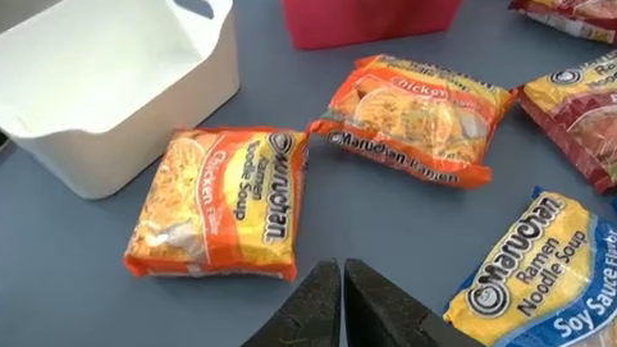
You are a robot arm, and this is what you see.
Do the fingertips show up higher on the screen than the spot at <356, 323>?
Yes.
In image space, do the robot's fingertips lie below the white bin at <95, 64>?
Yes.
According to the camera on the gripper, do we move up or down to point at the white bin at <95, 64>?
Move up in the image.
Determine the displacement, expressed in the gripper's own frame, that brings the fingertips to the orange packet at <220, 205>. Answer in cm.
The gripper should go 6.4 centimeters left, 3.8 centimeters down and 15.8 centimeters forward.
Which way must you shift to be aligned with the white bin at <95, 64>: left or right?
Looks like left.
